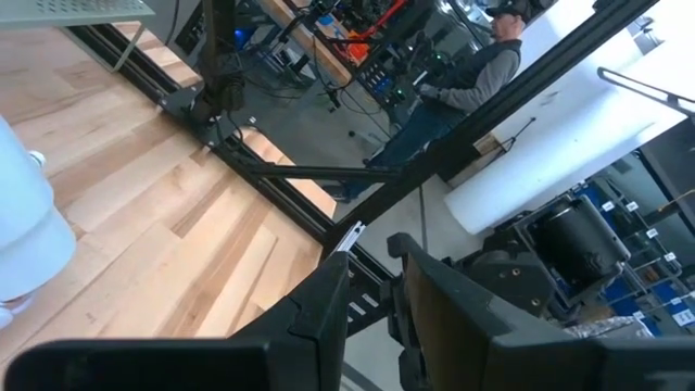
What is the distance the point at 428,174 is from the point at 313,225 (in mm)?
274

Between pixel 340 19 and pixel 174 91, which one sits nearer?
pixel 174 91

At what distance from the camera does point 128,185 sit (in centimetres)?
50.6

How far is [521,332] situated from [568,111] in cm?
502.5

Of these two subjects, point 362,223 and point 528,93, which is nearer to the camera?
point 528,93

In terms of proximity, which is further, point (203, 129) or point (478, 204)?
point (478, 204)

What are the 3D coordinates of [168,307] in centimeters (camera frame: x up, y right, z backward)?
(-13.8, -23.0, -44.3)

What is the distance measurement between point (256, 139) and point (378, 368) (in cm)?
168.9

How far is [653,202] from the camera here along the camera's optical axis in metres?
4.326

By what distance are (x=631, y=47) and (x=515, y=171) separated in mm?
1797

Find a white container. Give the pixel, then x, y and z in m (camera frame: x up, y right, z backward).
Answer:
(26,217), at (-0.014, -0.234, -0.252)

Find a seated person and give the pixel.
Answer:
[477, 71]

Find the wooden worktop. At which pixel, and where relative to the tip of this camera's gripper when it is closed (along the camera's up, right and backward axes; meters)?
[129,206], offset (0.008, -0.317, -0.378)

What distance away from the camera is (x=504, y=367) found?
0.176 ft

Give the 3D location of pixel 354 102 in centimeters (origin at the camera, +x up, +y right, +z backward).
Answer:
(104.1, 5.1, -380.5)

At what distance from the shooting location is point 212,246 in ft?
1.808

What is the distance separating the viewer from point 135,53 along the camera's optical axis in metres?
0.665

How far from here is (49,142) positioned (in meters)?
0.457

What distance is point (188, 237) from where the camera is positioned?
0.528 m

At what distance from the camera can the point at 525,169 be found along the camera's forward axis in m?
4.495
